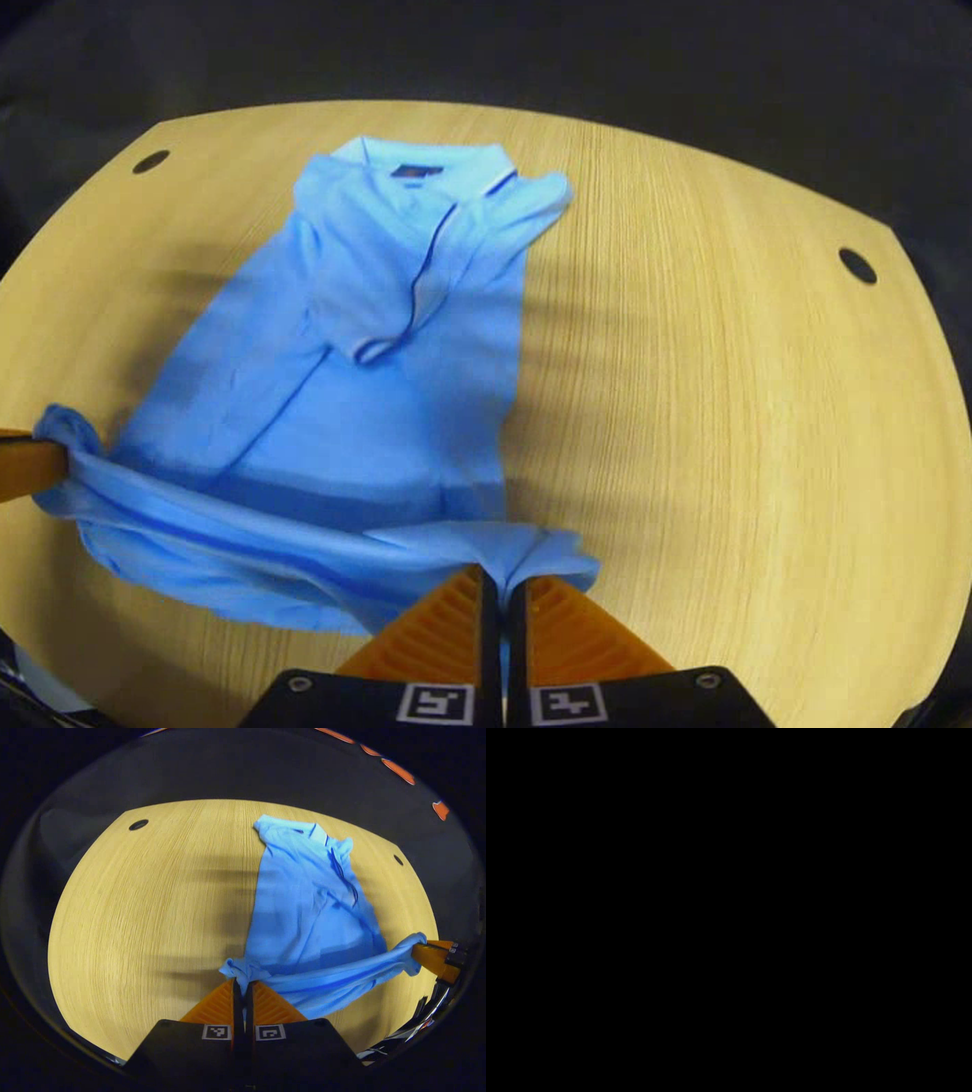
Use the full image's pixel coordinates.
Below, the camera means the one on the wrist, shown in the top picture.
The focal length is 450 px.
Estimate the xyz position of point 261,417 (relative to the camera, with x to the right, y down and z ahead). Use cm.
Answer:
(-12.2, 3.2, 21.5)

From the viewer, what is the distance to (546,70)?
37.0 cm

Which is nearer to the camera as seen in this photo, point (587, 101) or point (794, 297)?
point (794, 297)

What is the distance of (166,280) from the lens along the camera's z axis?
281 mm

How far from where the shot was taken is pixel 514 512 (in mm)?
207

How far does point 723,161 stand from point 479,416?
17.81 inches

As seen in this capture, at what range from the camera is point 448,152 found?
1.178ft

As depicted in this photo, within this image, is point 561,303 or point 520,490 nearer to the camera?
point 520,490

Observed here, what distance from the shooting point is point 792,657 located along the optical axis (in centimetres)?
15.4

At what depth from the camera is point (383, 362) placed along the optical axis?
24.1 cm

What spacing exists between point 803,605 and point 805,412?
14.7 cm

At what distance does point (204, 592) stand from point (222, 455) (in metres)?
0.085

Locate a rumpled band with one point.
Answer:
(231, 532)

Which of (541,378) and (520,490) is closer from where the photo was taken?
(520,490)

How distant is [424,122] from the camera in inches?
16.05

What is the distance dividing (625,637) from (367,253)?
0.272 meters

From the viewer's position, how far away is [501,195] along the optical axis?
313 millimetres

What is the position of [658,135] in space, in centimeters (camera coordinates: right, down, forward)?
(19.8, -30.6, 42.3)
